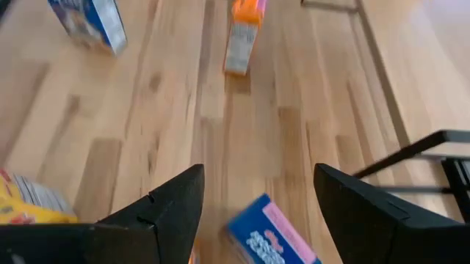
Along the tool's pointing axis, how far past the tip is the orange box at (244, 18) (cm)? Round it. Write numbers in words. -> Twenty-four centimetres.
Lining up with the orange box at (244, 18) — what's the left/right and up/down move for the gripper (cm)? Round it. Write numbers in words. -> Left zero centimetres; up nine centimetres.
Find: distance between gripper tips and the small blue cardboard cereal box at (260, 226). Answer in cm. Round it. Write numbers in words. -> Ten centimetres.
